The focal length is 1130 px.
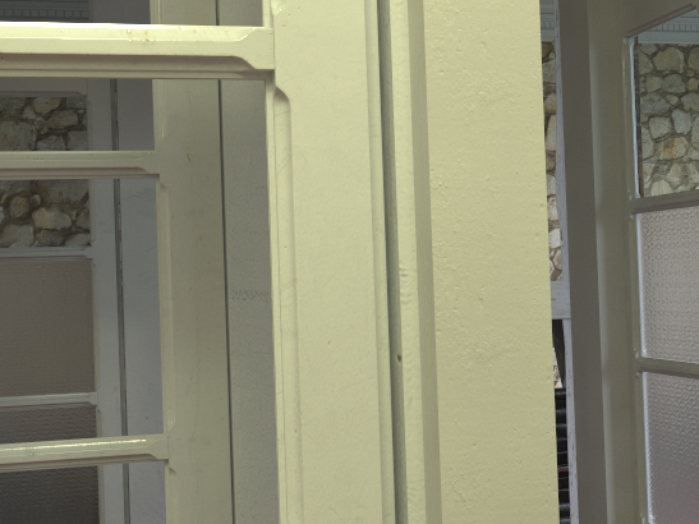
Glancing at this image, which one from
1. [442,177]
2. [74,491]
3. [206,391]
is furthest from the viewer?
[74,491]

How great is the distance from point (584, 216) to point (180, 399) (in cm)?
176

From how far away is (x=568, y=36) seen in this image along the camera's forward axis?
3260mm

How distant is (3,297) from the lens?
3125 millimetres

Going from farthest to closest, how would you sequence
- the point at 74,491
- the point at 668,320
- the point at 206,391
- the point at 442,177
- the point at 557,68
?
the point at 557,68
the point at 74,491
the point at 668,320
the point at 206,391
the point at 442,177

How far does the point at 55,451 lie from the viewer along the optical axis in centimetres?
169

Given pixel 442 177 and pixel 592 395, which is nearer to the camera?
pixel 442 177

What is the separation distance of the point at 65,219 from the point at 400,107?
7.85 feet

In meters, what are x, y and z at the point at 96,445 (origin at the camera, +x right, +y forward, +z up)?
(-0.38, 1.71, -0.28)

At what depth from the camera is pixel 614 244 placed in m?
3.14

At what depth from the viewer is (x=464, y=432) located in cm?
90

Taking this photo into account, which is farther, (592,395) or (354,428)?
(592,395)

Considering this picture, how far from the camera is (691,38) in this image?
2814 millimetres

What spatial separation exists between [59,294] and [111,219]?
26cm

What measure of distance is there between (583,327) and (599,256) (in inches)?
8.8

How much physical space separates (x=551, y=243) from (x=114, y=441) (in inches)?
205

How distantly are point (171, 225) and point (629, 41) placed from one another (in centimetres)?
181

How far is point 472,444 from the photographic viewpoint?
900mm

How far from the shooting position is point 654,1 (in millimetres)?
2950

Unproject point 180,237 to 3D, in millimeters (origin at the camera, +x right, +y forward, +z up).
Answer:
(-260, 1737, 38)

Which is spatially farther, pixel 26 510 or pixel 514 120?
pixel 26 510

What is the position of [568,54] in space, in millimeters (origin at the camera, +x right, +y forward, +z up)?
(629, 3264, 598)

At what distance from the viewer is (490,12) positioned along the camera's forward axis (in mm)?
912
